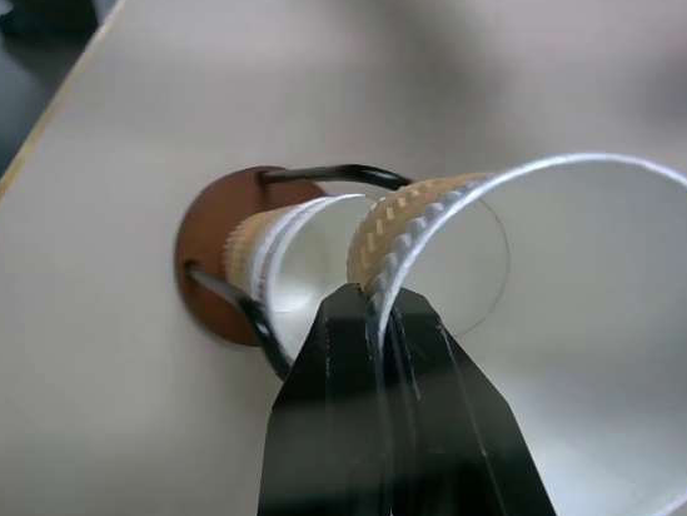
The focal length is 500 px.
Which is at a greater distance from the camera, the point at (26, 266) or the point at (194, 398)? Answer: The point at (194, 398) is the farther one.
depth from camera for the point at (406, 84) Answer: Estimated at 0.328 metres.
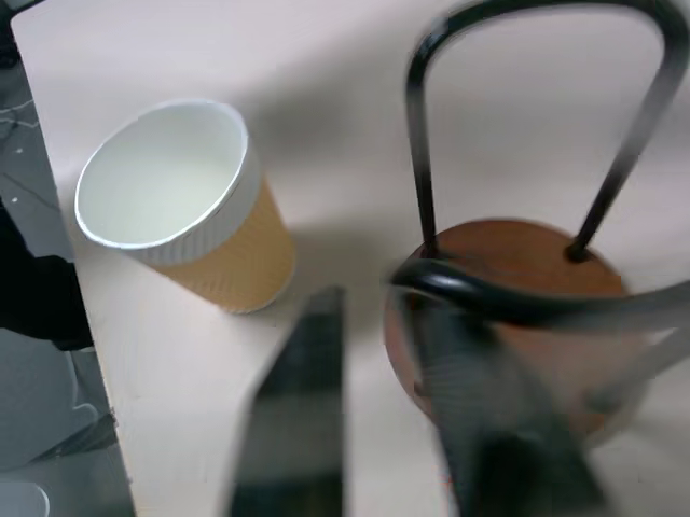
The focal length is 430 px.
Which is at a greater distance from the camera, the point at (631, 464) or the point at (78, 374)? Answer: The point at (78, 374) is the farther one.
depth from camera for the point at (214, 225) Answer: Estimated at 0.158 metres.
